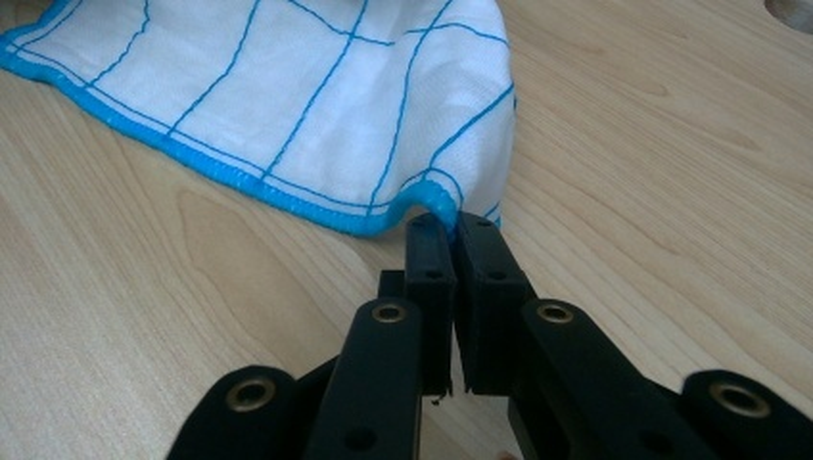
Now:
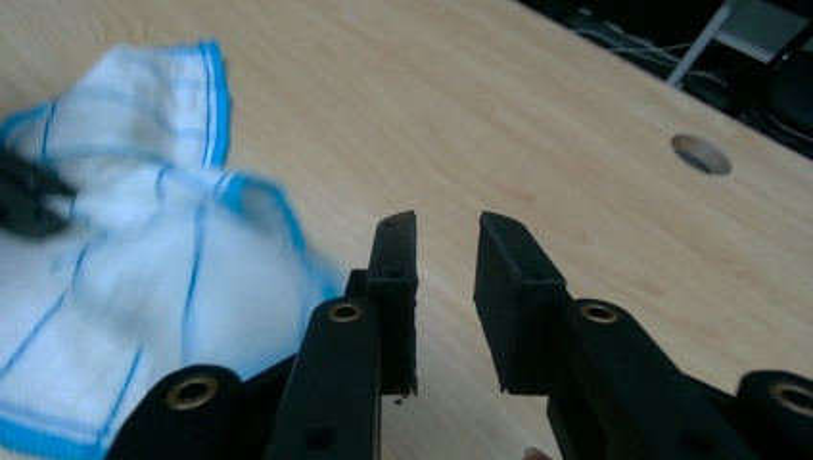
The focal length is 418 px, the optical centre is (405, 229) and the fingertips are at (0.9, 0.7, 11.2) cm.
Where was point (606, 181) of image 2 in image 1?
[688, 38]
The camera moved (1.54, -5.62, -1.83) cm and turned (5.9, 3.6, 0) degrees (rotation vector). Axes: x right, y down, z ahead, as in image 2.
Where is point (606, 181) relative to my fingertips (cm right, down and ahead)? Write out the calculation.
Match in image 1: (688, 38)
Lens distortion: small
Without the rotation = (688, 38) rotated by (-5.9, -3.6, 0) degrees = (641, 94)
Disparity in y = 94 - 181 = -87 px
Pixels from centre = 94 - 229 = -135 px
Depth = (focal length * move down - pixels from centre * move ahead) / disparity = (418 * (-5.62) - (-135) * (-1.83)) / (-87) = (-2349.16 - 247.05) / (-87) = -2596.21 / (-87) = 29.8 cm
Right of the camera = (x - centre x) * depth / focal length = (606 - 405) * 29.8 / 418 = 14.3 cm
Down from the camera = (y - centre y) * depth / focal length = (181 - 229) * 29.8 / 418 = -3.4 cm
Offset = (right, down, depth) - fingertips = (14.3, -3.4, 29.8) - (0.9, 0.7, 11.2) = (13.4, -4.1, 18.6) cm
If I closed now, would that point be between the fingertips? no
